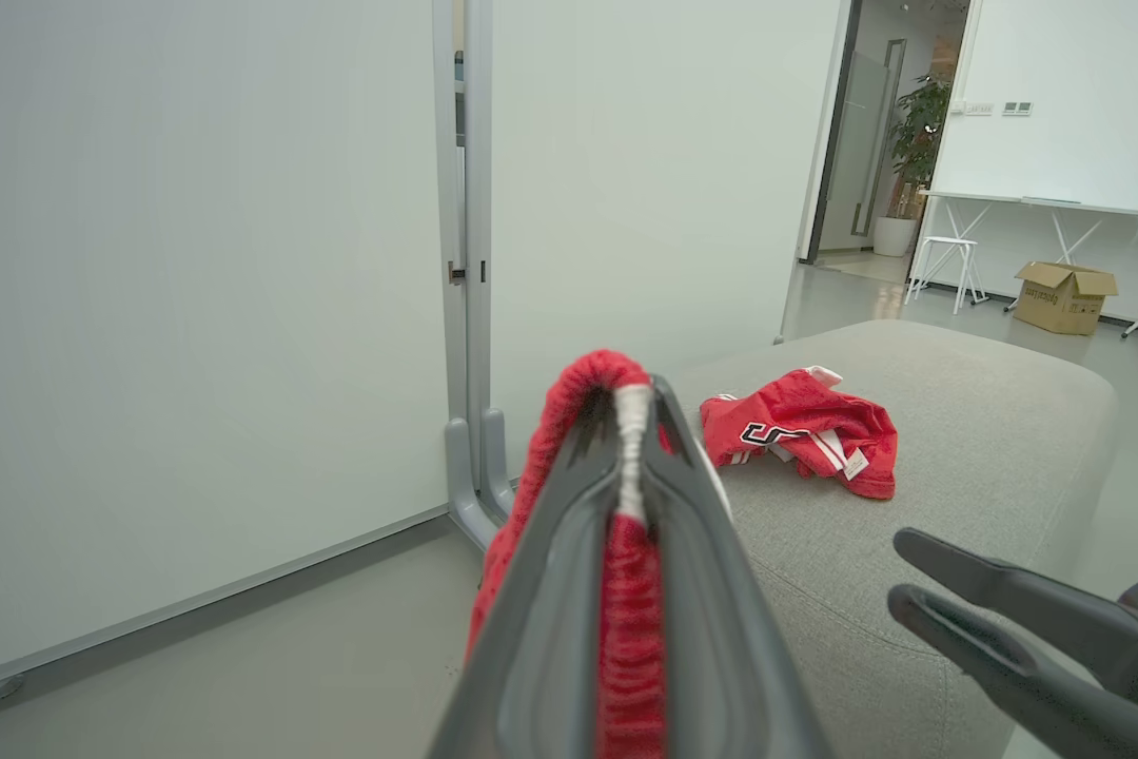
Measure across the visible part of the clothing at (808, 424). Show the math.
Physical size ≈ 20.3 cm
Edge pixels: (703, 403), (897, 443)
Apparent size = √((897 - 703)² + (443 - 403)²) = 198 px
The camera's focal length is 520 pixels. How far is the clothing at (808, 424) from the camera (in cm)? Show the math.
Distance from the camera = focal length · physical size / apparent size = 520 · 20.3 / 198 = 53.3 cm
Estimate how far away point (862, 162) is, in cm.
482.9
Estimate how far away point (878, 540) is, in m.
0.457
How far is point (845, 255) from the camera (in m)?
5.149
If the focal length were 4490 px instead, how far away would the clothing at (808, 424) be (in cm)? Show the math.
Distance from the camera = focal length · physical size / apparent size = 4490 · 20.3 / 198 = 460.3 cm
